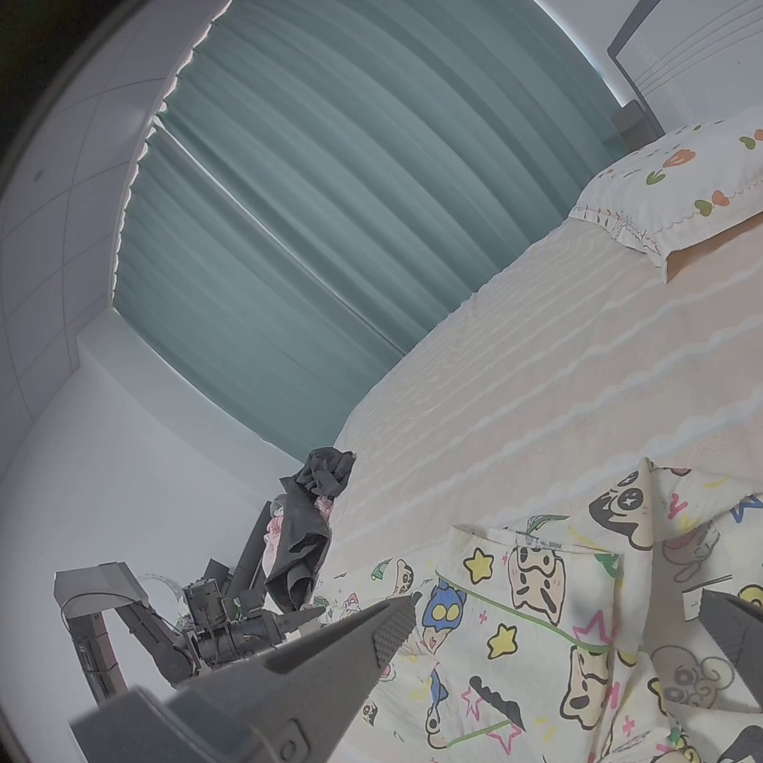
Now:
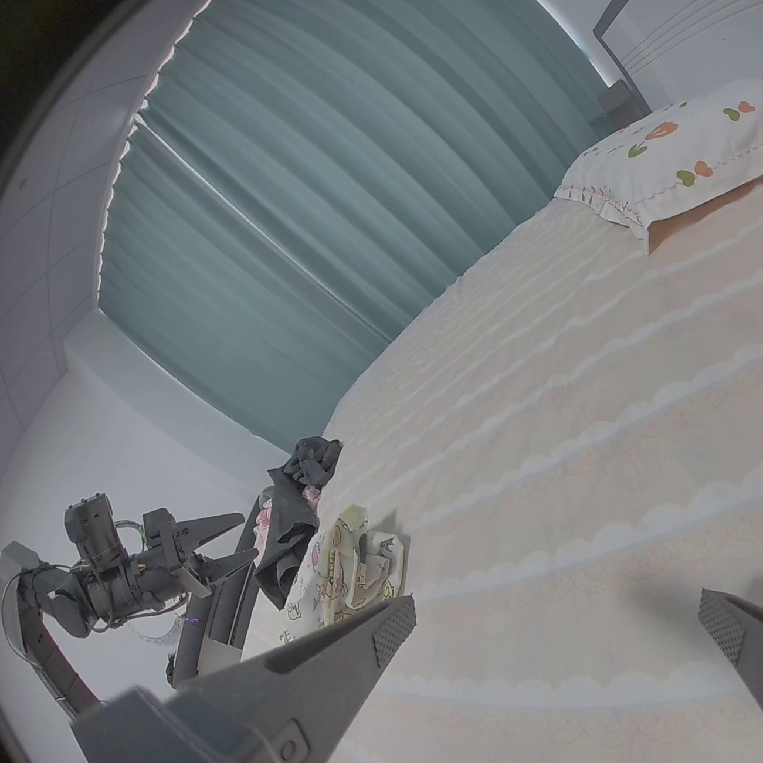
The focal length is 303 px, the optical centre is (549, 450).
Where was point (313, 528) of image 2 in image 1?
[325, 539]
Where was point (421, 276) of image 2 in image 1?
[436, 290]
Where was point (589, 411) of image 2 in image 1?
[612, 442]
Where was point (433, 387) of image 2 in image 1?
[451, 405]
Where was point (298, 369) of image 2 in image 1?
[310, 377]
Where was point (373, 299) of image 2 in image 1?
[387, 312]
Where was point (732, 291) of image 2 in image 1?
[750, 326]
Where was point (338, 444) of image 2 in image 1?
[351, 456]
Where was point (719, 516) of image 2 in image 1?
[737, 548]
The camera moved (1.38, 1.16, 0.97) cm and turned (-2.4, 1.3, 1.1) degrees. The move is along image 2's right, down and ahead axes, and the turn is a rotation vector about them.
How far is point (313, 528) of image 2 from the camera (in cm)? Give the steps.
Match in image 1: (325, 539)
Lens distortion: too large to triangulate
Depth ~ 54.8 cm
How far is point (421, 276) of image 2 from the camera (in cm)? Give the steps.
Match in image 1: (436, 290)
Lens distortion: too large to triangulate
Depth ~ 136.8 cm
